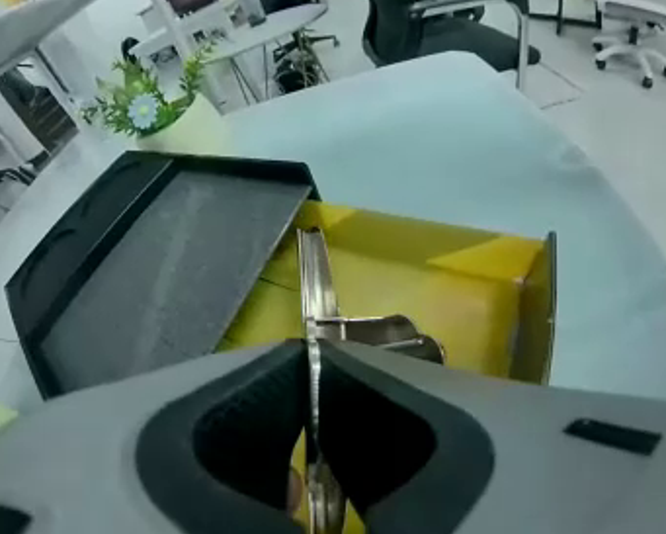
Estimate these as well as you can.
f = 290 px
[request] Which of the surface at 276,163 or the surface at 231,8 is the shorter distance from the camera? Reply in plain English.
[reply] Measured from the camera, the closer of the surface at 276,163 and the surface at 231,8 is the surface at 276,163.
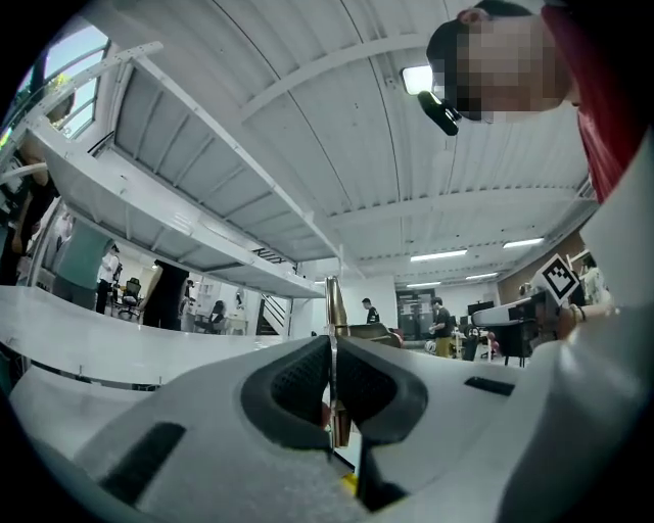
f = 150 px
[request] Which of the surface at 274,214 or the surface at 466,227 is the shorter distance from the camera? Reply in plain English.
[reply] Measured from the camera, the closer of the surface at 274,214 and the surface at 466,227 is the surface at 274,214.
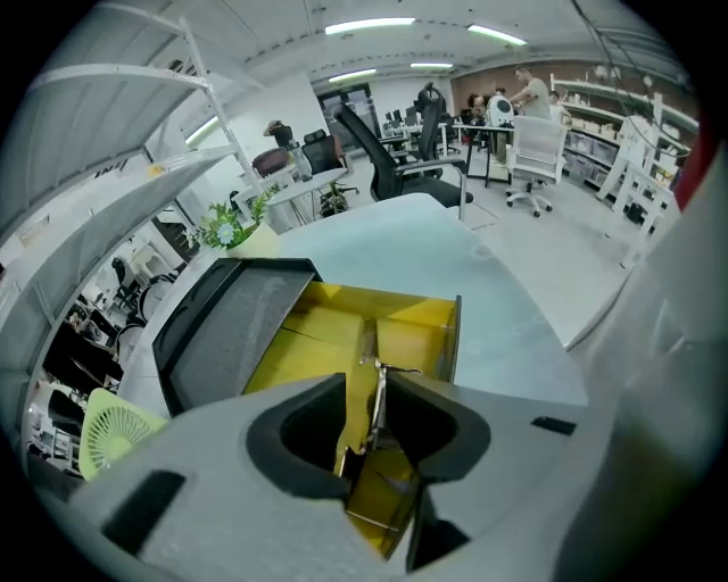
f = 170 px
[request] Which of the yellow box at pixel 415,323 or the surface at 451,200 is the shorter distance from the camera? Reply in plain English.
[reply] Measured from the camera, the closer of the yellow box at pixel 415,323 and the surface at 451,200 is the yellow box at pixel 415,323.
